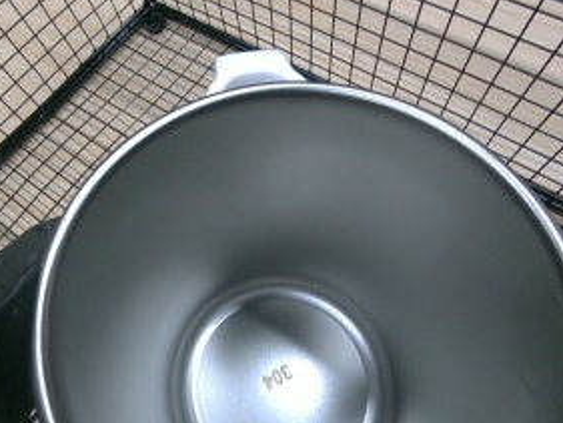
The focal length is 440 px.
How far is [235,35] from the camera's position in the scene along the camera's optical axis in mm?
271

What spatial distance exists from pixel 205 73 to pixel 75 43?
3.73 inches

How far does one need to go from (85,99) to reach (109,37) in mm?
47

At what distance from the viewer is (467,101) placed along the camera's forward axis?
24.3 centimetres

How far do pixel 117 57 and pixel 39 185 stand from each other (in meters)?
0.095

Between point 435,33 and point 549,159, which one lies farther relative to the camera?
point 435,33

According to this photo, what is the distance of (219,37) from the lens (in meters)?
0.266

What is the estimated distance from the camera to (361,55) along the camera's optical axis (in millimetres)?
257

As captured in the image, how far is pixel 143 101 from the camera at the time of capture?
25.2 centimetres

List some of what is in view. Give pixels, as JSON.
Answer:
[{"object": "white handle", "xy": [253, 67]}, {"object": "silver steel cup", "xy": [319, 269]}]

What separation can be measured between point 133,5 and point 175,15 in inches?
1.44

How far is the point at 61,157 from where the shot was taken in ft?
0.787

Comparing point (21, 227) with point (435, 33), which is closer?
point (21, 227)

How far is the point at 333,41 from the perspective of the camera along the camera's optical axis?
26.3 cm

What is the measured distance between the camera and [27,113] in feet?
0.830

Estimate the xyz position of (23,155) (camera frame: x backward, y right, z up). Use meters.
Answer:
(-0.241, -0.150, 0.033)

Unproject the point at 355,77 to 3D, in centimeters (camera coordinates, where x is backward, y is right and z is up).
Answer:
(-25.2, 4.2, 7.7)

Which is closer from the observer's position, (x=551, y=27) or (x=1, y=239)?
(x=1, y=239)
